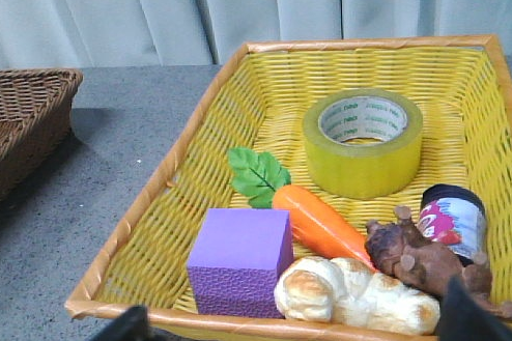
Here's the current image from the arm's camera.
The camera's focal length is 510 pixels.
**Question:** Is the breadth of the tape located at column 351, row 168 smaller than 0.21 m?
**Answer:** Yes.

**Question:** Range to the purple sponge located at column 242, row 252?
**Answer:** 0.331 m.

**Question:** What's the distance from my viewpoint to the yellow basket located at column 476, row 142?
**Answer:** 0.481 m.

